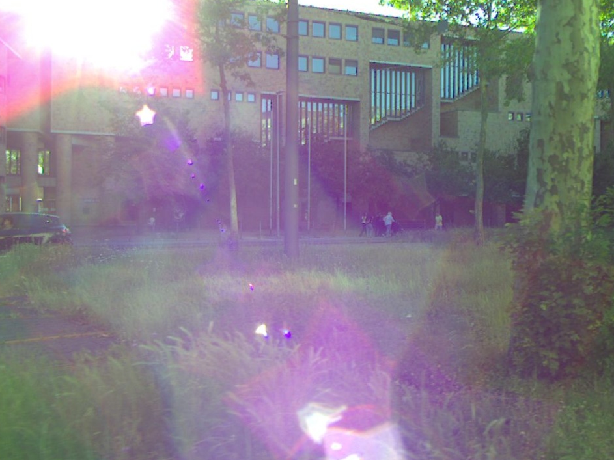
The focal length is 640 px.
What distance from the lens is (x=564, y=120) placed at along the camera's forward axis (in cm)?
499

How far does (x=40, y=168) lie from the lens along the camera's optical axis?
55.7 metres

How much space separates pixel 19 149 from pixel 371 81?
35170 millimetres

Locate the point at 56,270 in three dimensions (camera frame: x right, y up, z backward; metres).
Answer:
(-4.61, -0.73, -11.35)

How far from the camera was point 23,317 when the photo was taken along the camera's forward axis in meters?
7.92

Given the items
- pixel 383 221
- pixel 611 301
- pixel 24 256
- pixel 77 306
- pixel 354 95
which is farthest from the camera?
pixel 354 95

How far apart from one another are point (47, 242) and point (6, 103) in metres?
42.2

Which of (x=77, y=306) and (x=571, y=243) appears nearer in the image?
(x=571, y=243)

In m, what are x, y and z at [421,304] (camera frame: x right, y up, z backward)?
(1.62, -1.04, -9.72)

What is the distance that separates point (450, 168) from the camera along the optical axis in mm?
52216

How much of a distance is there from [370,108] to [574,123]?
6596 centimetres

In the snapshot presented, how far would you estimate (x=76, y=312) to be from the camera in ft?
26.8

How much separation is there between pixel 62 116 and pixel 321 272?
44666 millimetres

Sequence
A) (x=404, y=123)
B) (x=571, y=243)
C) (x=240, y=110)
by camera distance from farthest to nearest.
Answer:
(x=404, y=123) → (x=240, y=110) → (x=571, y=243)

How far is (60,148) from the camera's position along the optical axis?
51.9 meters

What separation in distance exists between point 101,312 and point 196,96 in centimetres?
5105

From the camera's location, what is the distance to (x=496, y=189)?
5671 cm

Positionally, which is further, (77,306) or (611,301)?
(77,306)

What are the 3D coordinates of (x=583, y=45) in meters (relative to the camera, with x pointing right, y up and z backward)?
(1.99, 1.31, -5.00)

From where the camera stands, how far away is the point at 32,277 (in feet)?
32.6

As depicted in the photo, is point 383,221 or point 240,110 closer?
point 383,221

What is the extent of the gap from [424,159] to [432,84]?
16.2 m

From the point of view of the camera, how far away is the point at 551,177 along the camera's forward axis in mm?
5043
